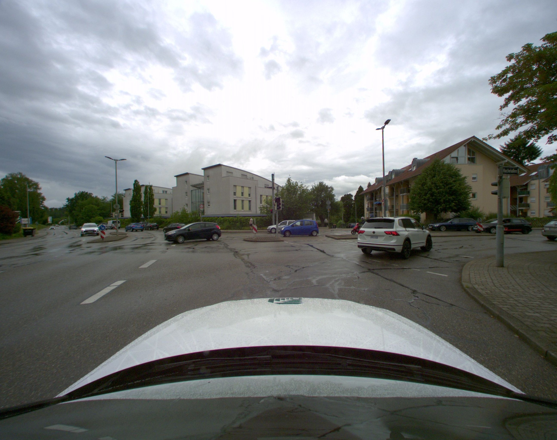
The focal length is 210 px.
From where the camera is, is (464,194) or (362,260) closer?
(362,260)

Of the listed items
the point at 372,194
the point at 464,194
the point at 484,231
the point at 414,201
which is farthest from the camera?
the point at 372,194

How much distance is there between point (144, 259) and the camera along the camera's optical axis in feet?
28.4

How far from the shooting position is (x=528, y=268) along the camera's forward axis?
595 cm

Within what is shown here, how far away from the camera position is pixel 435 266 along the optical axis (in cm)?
693

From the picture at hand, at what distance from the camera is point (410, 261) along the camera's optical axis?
25.4 feet

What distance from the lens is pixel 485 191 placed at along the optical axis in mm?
31692

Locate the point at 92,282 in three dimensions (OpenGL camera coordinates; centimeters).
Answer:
(-499, -166, -549)

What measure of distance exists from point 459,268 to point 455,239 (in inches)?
383

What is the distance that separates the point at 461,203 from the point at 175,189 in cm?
5710

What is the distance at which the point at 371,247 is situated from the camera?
8.09 metres

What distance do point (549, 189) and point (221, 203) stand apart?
41.5 metres

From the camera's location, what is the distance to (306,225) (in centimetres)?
1830

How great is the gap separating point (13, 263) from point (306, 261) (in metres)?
13.1

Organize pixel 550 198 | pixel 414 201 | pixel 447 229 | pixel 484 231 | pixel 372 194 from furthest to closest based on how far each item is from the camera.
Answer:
pixel 372 194 > pixel 414 201 > pixel 447 229 > pixel 484 231 > pixel 550 198

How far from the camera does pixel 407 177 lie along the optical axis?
1381 inches

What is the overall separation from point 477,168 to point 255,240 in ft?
119

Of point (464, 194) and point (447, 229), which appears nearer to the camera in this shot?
point (447, 229)

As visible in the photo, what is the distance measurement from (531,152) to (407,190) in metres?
65.8

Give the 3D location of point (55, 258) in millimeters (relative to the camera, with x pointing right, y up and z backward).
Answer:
(-11332, -1937, -10399)

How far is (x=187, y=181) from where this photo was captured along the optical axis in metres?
49.9

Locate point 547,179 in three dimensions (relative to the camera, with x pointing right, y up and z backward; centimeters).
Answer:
(897, 129, -706)

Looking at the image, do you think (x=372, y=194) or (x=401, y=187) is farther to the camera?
(x=372, y=194)
